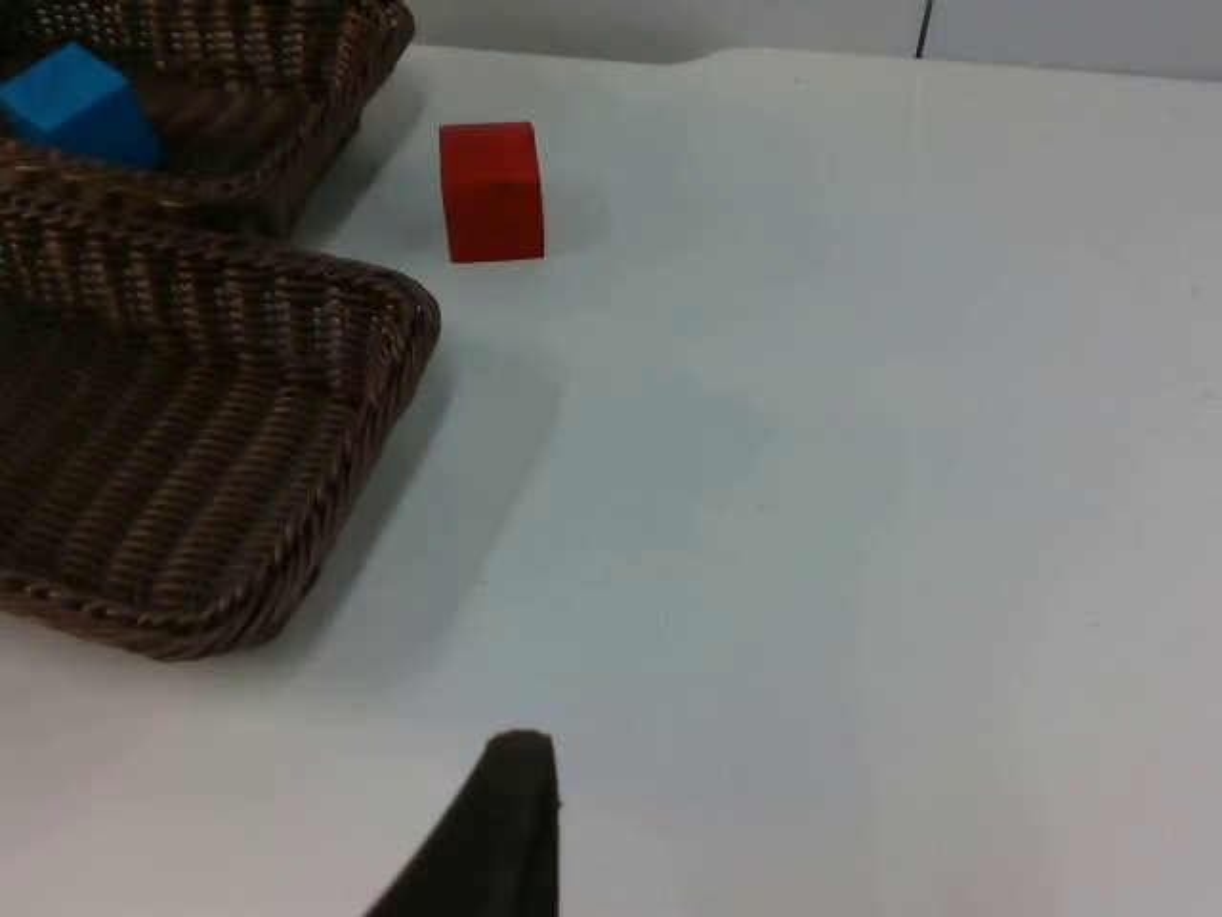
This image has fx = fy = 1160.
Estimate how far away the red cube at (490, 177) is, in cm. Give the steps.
Real span ≈ 6.6 cm
Edges: (487, 125), (497, 261)
Apparent span = √((497 - 487)² + (261 - 125)²) = 136 px
Distance = focal length × real span / apparent span = 1160 × 6.6 / 136 = 56.3 cm
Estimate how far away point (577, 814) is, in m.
0.40
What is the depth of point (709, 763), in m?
0.42
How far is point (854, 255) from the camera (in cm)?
60.1
